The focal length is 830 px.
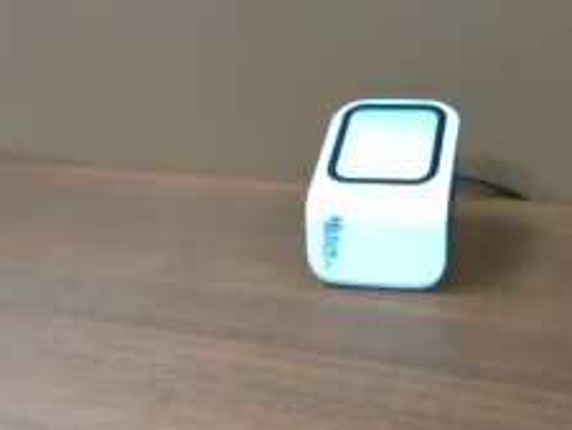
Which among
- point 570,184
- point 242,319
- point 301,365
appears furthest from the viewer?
point 570,184

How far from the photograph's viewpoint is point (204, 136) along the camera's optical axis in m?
0.724

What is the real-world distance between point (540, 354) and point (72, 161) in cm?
50.6

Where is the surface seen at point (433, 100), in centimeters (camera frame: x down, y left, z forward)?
(-8.8, -11.5, 62.7)

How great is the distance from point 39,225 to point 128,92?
0.475 ft

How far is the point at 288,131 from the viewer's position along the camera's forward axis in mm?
688

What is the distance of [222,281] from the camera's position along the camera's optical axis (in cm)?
55.4

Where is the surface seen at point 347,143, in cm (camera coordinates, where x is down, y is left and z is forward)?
(-4.8, -4.2, 55.3)

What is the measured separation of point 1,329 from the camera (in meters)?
0.528

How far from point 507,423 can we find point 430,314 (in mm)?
107

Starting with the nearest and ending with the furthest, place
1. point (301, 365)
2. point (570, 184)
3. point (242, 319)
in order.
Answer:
point (301, 365), point (242, 319), point (570, 184)

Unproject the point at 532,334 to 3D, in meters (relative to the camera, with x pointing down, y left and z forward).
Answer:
(0.068, -0.141, 0.460)

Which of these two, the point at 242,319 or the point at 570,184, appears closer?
the point at 242,319

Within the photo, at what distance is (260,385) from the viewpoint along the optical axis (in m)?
0.444

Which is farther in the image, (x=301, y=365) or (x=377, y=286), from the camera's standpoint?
(x=377, y=286)

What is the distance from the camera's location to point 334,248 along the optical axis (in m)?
0.521

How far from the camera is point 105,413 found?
436 millimetres

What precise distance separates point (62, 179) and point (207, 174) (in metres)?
0.135

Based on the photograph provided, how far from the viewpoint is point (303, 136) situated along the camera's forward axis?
685 millimetres

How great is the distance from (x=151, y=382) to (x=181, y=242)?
171 millimetres

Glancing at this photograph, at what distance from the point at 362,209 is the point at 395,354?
97 mm

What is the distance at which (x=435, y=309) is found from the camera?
0.496 m
